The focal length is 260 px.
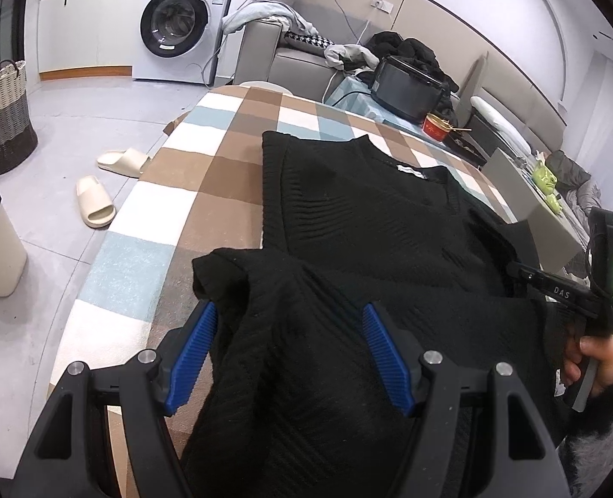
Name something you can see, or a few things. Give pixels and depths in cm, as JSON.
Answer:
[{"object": "checked bench", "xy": [194, 179], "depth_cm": 26.3}]

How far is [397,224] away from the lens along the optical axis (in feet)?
0.987

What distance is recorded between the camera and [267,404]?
0.131 m

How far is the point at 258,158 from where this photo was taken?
0.321 metres

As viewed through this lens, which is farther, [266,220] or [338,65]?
[338,65]

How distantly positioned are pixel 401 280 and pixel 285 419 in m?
0.171

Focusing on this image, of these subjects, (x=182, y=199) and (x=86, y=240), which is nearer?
(x=182, y=199)

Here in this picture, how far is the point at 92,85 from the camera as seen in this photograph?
50.13 inches

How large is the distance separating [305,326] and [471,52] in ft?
10.774

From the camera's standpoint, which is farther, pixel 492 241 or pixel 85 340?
pixel 492 241

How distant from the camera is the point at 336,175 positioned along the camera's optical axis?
324 mm

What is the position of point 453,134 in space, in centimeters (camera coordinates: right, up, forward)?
(73.6, 54.8, 107.1)

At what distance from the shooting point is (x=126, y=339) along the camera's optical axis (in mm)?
147

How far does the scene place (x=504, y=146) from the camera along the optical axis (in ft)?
6.188

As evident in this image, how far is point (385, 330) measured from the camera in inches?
3.71

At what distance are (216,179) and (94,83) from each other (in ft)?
7.522

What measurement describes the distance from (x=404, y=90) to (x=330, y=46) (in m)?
0.723

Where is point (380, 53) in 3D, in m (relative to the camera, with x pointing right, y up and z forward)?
(0.601, 1.469, 1.556)
